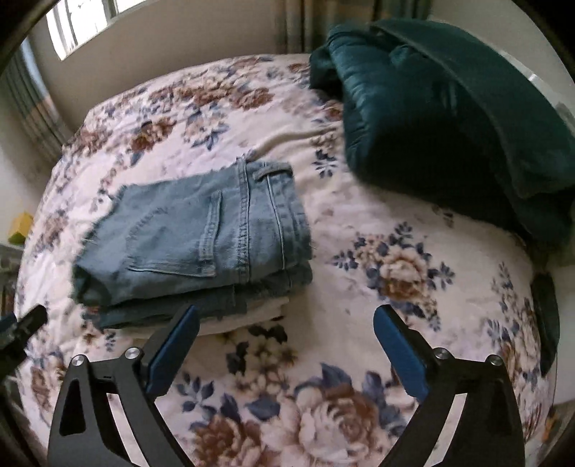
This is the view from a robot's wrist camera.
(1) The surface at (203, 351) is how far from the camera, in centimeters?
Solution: About 29.9 centimeters.
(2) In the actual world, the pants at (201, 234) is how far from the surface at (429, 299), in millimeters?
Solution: About 389 millimeters.
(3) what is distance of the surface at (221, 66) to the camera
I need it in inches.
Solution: About 28.7 inches.
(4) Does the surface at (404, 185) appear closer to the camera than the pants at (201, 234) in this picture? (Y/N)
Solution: N.
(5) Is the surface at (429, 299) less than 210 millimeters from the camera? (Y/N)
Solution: N.
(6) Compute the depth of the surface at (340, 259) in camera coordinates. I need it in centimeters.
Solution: About 37.1 centimeters.
